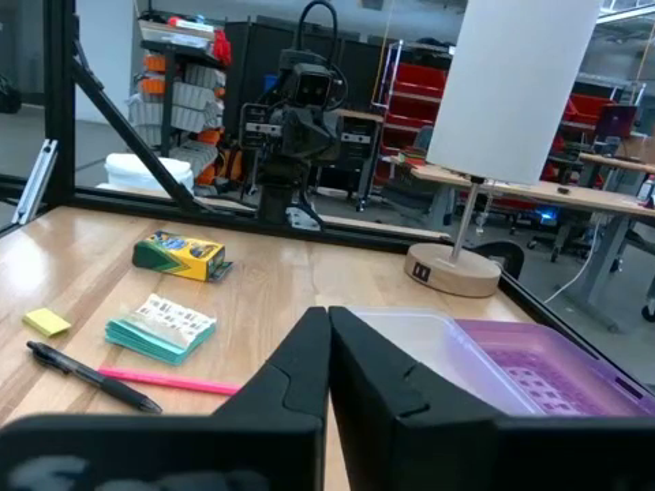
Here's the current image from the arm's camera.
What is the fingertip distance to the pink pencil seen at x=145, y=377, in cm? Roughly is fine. 29 centimetres
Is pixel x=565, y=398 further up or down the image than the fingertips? down
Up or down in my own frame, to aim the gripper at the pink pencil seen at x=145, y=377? down
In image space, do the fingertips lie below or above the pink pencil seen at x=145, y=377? above
